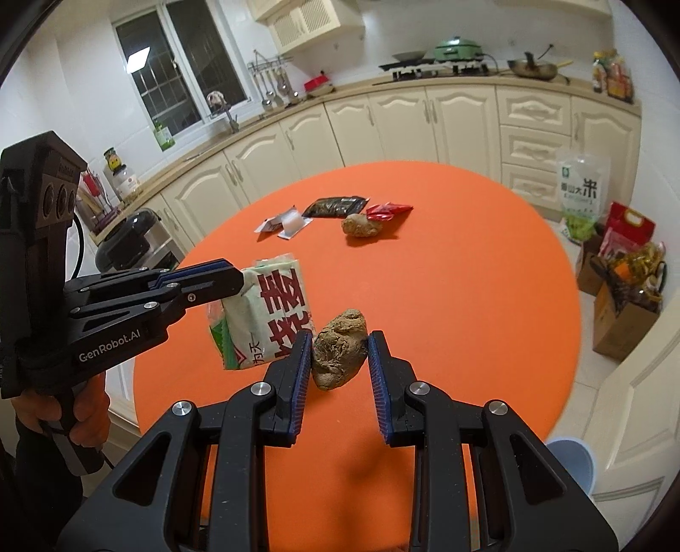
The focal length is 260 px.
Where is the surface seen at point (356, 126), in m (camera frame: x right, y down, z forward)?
(0.119, -1.051, 1.700)

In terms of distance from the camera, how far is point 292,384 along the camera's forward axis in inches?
3.26

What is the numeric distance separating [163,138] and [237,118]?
66.4 cm

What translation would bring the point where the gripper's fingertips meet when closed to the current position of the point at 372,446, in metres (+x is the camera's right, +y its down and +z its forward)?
(0.019, 0.073, 0.009)

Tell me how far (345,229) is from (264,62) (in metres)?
2.490

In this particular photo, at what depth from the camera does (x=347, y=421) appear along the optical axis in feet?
0.511

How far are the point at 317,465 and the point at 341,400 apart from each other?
0.051 m

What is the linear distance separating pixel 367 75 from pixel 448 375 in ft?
8.089

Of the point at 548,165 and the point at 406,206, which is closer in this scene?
the point at 406,206

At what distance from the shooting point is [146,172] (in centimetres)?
143.3

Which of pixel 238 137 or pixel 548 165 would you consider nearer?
pixel 548 165

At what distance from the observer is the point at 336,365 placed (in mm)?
112

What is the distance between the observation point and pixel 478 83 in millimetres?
959

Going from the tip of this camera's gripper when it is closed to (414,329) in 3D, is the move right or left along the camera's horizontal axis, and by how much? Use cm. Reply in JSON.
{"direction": "right", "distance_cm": 5.7}

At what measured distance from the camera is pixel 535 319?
158 mm

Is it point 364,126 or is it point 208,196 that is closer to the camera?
point 208,196

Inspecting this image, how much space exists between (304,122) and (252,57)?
102.5 cm

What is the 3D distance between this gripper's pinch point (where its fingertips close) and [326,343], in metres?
0.016

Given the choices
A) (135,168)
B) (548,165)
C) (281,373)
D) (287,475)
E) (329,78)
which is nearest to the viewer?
(281,373)

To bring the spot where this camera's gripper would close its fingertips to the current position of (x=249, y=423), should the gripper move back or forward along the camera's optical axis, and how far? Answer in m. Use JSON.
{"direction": "back", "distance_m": 0.067}

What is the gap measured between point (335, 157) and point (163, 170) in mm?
1355

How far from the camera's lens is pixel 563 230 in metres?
1.064

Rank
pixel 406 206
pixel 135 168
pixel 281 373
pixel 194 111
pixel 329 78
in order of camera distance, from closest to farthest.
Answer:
pixel 281 373 < pixel 406 206 < pixel 135 168 < pixel 194 111 < pixel 329 78

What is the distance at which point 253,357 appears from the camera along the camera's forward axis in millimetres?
151

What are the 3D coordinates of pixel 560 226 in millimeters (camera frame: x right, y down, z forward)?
(1265, -263, 1098)

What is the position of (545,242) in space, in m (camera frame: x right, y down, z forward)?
(0.211, -0.030, 0.207)

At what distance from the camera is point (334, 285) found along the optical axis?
26.2cm
